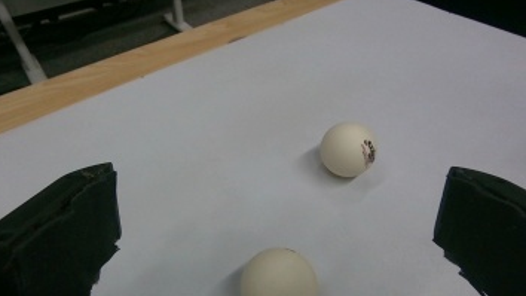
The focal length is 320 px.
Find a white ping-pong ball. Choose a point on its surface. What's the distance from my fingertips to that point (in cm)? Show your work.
Where the fingertips would meet: pixel (274, 186), depth ~ 11.4 cm
White ping-pong ball: pixel (278, 280), depth ~ 15.5 cm
Ahead = object depth - fingertip depth = 15.5 - 11.4 = 4.1 cm
Right of the fingertips ~ 0.6 cm
Down from the fingertips ~ 4.8 cm
Total distance = sqrt(ahead**2 + right**2 + down**2) = sqrt(4.1**2 + 0.6**2 + 4.8**2) = 6.3 cm
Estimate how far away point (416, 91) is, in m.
0.320
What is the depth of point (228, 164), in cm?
25.3
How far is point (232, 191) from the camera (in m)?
0.236
